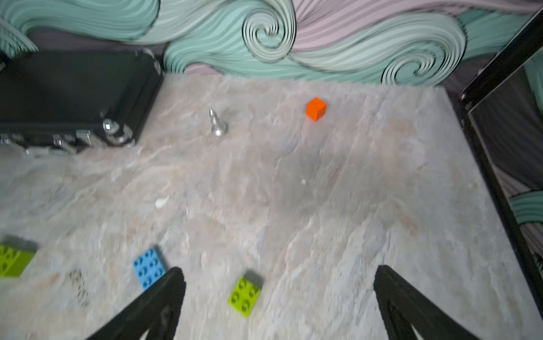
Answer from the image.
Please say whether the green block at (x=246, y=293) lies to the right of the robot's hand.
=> No.
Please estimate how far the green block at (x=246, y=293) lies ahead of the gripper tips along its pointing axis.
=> Around 0.095 m forward.
